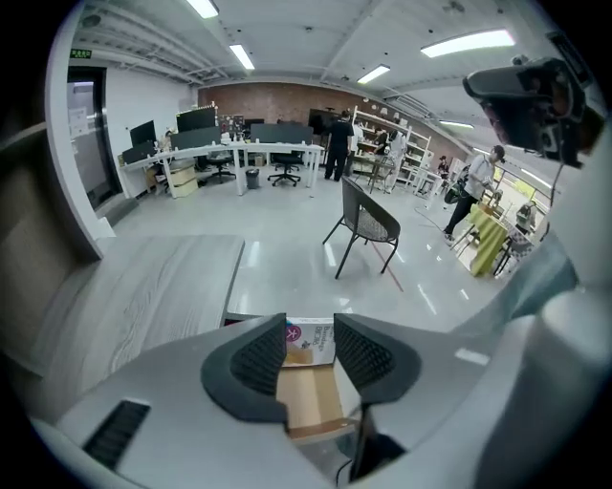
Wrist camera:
The depth of point (232, 132) exceeds that of the small white printed box seen at (311, 341) by 1.40 m.
Measured in 3D, the distance from the small white printed box seen at (311, 341) to point (394, 275) is 1.24 m.
Along the camera's viewing axis, point (322, 198) is 2.31 m out.
Of point (264, 116) and point (394, 275), nearest the camera position is point (394, 275).
Relative to the camera, point (285, 153) sits at a depth of 2.40 m.
From point (293, 254) to point (322, 198) it is 1.40 m.
